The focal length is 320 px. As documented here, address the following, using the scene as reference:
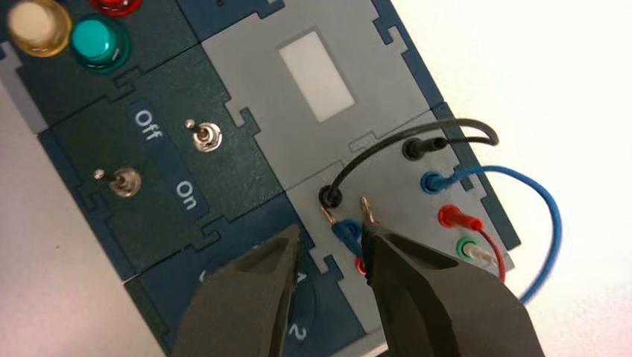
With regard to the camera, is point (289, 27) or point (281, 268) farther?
point (289, 27)

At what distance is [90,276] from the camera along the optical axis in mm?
266

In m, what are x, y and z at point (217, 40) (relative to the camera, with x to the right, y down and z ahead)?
(-0.053, -0.080, 0.181)

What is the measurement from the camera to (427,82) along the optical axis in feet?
0.608

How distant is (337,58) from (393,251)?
0.125 m

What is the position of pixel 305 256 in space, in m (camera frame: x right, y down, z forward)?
(-0.004, 0.045, 0.186)

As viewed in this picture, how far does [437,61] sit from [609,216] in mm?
205

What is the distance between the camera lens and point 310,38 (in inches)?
7.18

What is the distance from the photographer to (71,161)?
181mm

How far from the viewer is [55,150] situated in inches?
7.11

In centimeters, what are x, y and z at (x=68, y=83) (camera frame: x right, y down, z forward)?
(-13.8, -5.5, 17.9)

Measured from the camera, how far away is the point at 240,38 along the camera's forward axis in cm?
18.1

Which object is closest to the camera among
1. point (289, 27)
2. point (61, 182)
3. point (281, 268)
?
point (281, 268)

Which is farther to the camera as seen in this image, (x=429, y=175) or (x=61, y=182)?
(x=61, y=182)

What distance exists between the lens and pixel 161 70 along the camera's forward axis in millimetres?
180

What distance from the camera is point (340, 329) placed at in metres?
0.187

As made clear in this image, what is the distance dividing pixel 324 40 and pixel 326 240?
117 millimetres

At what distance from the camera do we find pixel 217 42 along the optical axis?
181 mm

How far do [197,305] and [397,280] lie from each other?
0.196 ft

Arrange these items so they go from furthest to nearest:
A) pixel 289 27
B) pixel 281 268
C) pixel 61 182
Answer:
pixel 61 182 > pixel 289 27 > pixel 281 268

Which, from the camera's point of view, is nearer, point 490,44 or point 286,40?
point 286,40

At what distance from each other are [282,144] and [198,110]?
0.052 metres

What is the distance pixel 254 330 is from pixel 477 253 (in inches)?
6.28
